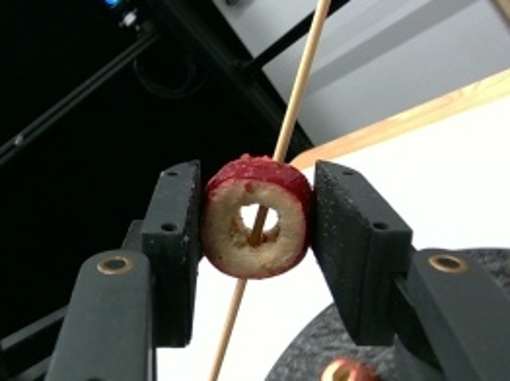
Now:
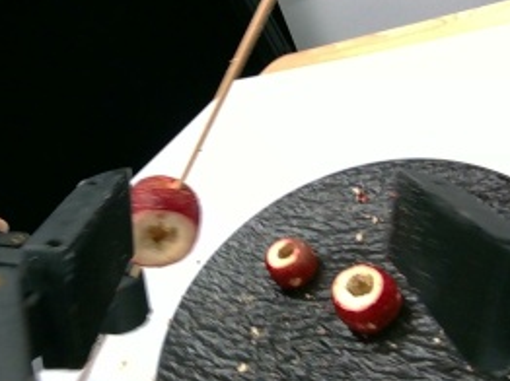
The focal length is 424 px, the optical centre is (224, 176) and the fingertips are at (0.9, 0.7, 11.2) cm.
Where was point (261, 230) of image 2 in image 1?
[310, 350]
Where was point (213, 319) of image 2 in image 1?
out of view
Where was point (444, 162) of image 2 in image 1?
[494, 250]
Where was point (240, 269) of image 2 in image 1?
out of view
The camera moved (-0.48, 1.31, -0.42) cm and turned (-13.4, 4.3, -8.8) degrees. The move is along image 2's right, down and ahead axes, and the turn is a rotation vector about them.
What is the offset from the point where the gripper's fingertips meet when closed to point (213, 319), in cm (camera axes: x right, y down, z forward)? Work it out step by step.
In image 1: out of view, so can't triangulate
Estimated depth ~ 25.1 cm
Right of the camera = (x - centre x) * depth / focal length = (213 - 224) * 25.1 / 424 = -0.7 cm
Down from the camera = (y - centre y) * depth / focal length = (319 - 176) * 25.1 / 424 = 8.5 cm
From the fingertips = (right, down, depth) - fingertips = (-0.7, 8.5, 25.1) - (0.9, 0.7, 11.2) = (-1.6, 7.8, 13.9) cm
Would closing now pinch that exact spot? no
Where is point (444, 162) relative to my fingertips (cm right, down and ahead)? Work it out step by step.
In image 1: (494, 250)
Lens distortion: small, but the parallax is too slight for a reliable depth
Estimated depth ~ 23.4 cm
Right of the camera = (x - centre x) * depth / focal length = (444 - 224) * 23.4 / 424 = 12.1 cm
Down from the camera = (y - centre y) * depth / focal length = (162 - 176) * 23.4 / 424 = -0.8 cm
From the fingertips = (right, down, depth) - fingertips = (12.1, -0.8, 23.4) - (0.9, 0.7, 11.2) = (11.2, -1.5, 12.2) cm
Would closing now pinch that exact spot? no
